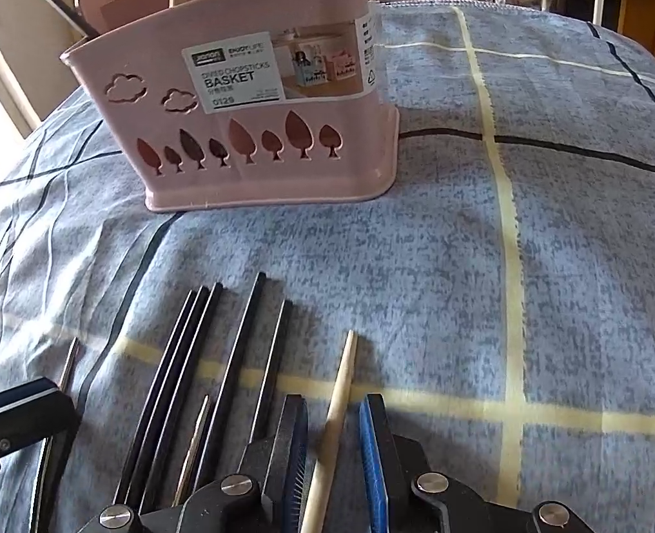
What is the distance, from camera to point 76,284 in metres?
0.191

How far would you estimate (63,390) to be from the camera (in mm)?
150

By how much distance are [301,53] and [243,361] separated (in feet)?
0.399

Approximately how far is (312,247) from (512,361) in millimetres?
96

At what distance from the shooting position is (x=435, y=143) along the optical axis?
207 mm

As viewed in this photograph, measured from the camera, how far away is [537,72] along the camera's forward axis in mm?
256

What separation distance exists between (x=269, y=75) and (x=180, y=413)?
0.454 ft

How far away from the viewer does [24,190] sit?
29.7 cm

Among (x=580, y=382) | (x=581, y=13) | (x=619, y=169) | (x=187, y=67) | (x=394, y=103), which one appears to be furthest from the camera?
(x=581, y=13)

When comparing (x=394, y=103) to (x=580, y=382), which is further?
(x=394, y=103)

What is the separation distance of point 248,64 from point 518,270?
0.137 metres

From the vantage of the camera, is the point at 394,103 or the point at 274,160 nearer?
the point at 274,160

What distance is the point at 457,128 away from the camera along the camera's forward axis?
0.702 ft

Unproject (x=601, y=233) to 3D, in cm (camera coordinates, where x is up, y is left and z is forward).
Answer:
(1.8, -12.3, 14.9)

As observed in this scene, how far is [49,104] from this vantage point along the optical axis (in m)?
1.116

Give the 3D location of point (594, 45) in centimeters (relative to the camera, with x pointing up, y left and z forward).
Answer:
(24.0, -27.3, 29.7)

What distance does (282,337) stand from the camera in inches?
5.81

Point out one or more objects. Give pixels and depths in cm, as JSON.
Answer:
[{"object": "wooden chopstick", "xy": [325, 456], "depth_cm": 11.5}]
